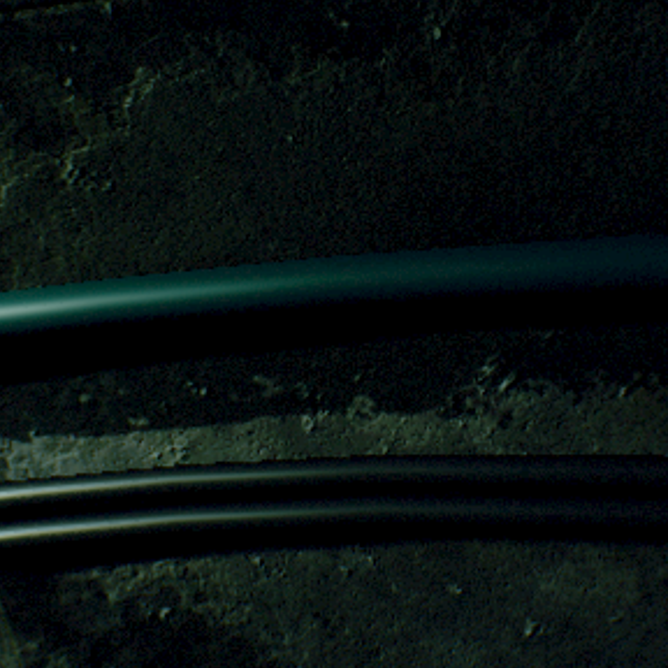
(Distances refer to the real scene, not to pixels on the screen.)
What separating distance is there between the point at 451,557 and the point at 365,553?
0.21 meters

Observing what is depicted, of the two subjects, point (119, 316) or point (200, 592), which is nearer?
point (119, 316)

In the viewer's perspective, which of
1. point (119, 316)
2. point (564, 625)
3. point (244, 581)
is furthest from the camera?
point (244, 581)

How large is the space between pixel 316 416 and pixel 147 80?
0.84 metres

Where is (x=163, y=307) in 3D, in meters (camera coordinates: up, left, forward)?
(0.07, 0.34, 1.54)

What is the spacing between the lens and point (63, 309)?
1.58m

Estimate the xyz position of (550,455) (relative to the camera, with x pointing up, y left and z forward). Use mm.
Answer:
(-250, -472, 1650)

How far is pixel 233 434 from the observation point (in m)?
1.83

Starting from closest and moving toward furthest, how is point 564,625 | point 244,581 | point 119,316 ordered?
point 119,316
point 564,625
point 244,581

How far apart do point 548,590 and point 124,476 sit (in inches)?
40.6

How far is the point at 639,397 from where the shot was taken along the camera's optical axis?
5.13 ft

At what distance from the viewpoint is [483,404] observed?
166 cm

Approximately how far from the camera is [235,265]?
157 centimetres

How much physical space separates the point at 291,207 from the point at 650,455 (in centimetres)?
91

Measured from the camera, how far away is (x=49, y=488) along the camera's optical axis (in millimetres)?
1906

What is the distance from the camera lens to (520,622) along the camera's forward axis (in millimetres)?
1923

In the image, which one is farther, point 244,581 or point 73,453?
point 244,581

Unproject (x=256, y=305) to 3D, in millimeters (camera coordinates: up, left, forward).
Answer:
(68, 151, 1500)

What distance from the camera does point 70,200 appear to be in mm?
1576

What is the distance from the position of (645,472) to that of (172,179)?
1.14 m

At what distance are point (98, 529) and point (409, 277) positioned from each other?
101 cm

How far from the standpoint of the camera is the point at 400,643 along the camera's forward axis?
80.6 inches
